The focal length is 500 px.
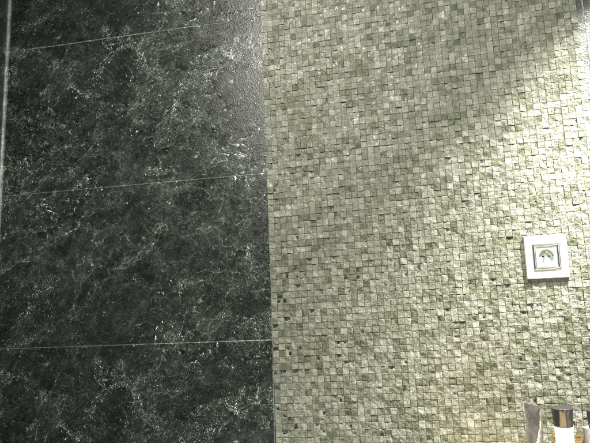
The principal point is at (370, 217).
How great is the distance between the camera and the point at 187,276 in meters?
1.70

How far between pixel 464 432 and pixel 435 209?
0.67 m

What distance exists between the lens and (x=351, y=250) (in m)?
1.61

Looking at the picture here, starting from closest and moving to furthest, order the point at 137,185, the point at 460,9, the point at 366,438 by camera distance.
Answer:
the point at 366,438
the point at 460,9
the point at 137,185

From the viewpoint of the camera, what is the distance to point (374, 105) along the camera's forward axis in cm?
166

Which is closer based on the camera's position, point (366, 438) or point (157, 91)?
point (366, 438)

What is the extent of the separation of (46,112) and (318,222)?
114cm

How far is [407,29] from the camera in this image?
1673 millimetres

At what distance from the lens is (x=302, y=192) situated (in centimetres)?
166

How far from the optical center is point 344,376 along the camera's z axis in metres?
1.56

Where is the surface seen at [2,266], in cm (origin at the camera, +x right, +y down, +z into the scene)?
(-133, 18, 182)

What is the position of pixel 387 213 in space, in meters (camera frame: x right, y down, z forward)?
(0.05, -0.01, 1.61)

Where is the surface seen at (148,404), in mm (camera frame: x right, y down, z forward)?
(-734, 614, 1662)

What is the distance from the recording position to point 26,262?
1805 mm

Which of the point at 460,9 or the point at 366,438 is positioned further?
the point at 460,9

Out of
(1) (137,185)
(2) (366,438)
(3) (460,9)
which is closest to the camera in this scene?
(2) (366,438)

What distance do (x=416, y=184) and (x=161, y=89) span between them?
983mm

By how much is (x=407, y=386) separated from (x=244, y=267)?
65 cm

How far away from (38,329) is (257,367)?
0.82m

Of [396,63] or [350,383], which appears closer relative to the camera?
[350,383]

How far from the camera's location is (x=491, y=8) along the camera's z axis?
1.63m

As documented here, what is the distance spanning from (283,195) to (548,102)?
897mm

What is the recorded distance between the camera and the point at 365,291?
5.20 ft
